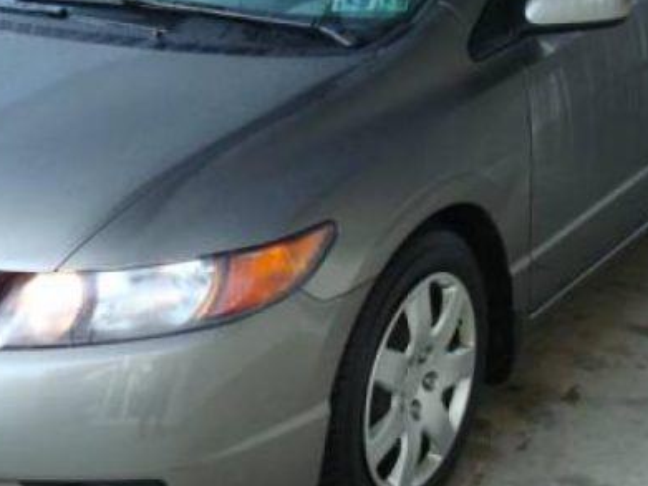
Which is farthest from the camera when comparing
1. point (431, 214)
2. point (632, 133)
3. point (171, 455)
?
point (632, 133)

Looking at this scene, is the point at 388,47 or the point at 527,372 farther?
the point at 527,372

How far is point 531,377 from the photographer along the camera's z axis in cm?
372

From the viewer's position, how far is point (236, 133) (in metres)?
2.73

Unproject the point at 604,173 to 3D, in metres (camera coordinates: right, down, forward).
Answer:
(0.73, -0.18, 3.61)

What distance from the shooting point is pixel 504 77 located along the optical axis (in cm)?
318

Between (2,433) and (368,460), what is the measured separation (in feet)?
2.58

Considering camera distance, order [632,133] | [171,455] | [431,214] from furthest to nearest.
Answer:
[632,133]
[431,214]
[171,455]

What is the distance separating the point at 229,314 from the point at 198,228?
0.18 metres

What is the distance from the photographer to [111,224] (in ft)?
8.20

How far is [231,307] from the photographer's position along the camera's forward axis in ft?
8.13

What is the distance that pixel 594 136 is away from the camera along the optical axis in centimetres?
353

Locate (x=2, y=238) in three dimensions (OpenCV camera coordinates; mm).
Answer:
(-594, -9, 2482)

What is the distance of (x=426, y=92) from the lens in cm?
298

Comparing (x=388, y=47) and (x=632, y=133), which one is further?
(x=632, y=133)

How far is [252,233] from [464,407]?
0.86 m

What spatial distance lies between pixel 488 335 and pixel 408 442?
0.48 m

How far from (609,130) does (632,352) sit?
67 cm

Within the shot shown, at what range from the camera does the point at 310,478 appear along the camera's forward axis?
269 cm

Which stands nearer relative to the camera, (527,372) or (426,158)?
(426,158)

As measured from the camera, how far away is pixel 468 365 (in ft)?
10.3

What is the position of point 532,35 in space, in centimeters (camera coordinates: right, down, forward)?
(50, -50, 329)

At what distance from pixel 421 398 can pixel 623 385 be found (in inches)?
35.5
